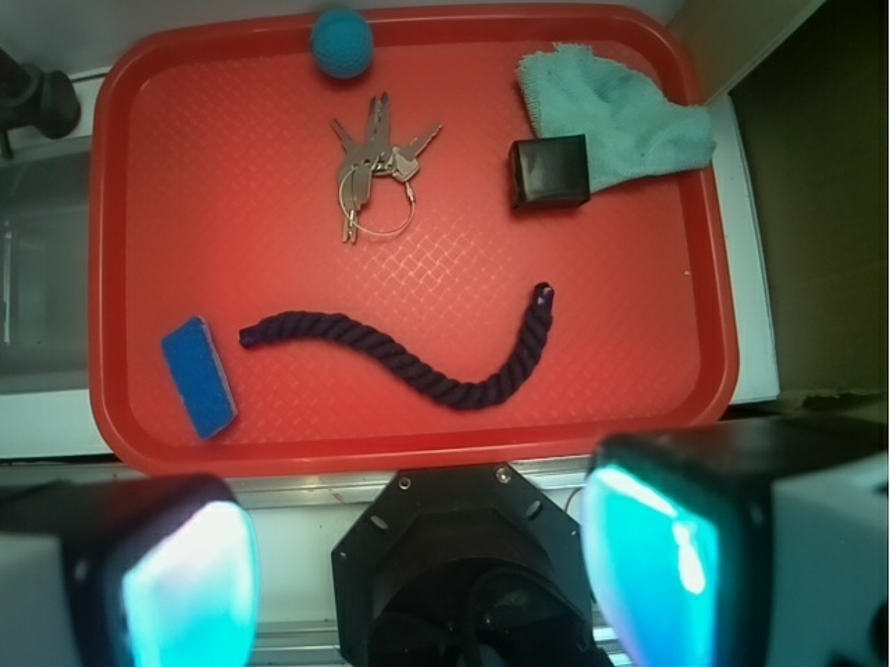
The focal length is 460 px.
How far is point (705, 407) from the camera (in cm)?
27.9
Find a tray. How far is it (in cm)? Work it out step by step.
Position in the image: (182, 209)
Edge pixels: (89, 262), (717, 216)
Size in the image = sqrt((717 - 89)^2 + (262 - 216)^2) = 630 px
Actual size: about 40.2 cm
Distance from the camera = focal length * actual size / size in the image = 460 * 40.2 / 630 = 29.4 cm
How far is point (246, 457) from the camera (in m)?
0.27
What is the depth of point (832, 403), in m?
0.26
